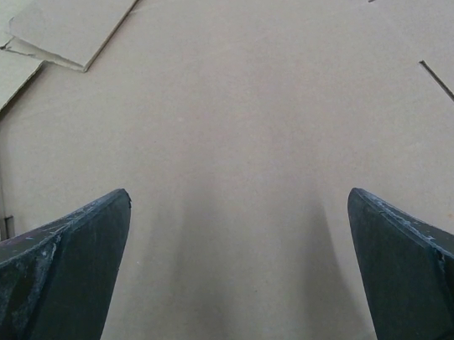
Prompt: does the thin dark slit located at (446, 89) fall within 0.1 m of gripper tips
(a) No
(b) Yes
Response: (a)

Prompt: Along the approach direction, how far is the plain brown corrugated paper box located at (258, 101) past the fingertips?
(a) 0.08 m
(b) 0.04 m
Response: (a)

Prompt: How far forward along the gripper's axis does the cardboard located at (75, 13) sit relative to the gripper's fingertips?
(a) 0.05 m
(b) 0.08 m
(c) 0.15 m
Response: (c)

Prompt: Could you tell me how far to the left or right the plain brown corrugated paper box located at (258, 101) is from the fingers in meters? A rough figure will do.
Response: right: 0.01 m

